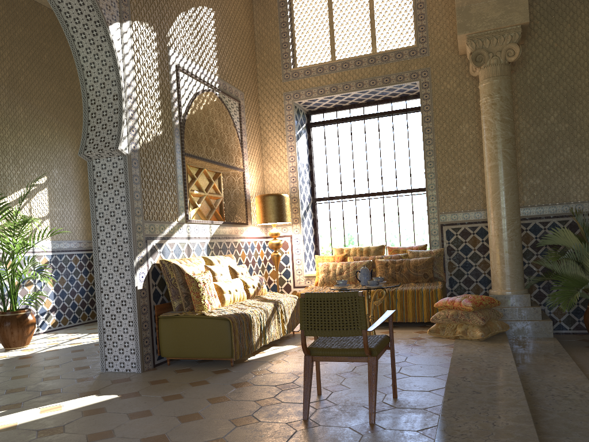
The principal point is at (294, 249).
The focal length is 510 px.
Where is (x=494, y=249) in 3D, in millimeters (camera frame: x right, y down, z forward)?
(3731, 0, 9480)

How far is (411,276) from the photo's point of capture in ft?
33.0

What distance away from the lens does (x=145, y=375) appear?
23.2 ft

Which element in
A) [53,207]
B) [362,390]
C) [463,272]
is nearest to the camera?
[362,390]

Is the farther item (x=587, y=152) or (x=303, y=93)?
(x=303, y=93)

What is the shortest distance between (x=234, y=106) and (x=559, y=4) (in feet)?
21.8

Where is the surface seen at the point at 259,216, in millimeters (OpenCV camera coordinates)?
(-738, -695, 10805)

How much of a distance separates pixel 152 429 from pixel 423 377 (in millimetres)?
3141

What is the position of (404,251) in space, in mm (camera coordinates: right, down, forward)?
(2301, 37, 10693)

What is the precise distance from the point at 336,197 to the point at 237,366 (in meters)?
6.15

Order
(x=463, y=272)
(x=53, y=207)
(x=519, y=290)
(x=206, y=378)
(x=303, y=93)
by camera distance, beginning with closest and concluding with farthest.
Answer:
(x=206, y=378), (x=519, y=290), (x=463, y=272), (x=303, y=93), (x=53, y=207)

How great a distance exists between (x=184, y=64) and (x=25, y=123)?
17.2 feet

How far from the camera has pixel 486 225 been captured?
10309 mm

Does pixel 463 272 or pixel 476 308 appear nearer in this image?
pixel 476 308

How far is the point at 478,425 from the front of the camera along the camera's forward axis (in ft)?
14.6

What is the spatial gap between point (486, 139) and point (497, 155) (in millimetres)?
381

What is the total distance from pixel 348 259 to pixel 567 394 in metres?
5.68

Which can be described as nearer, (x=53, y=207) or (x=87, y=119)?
(x=87, y=119)

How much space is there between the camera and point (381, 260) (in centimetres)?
1040

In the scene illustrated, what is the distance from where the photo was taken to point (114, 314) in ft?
24.1

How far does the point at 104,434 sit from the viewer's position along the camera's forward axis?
15.8 ft

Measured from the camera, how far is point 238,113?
10864 mm

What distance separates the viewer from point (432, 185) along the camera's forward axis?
34.9 feet
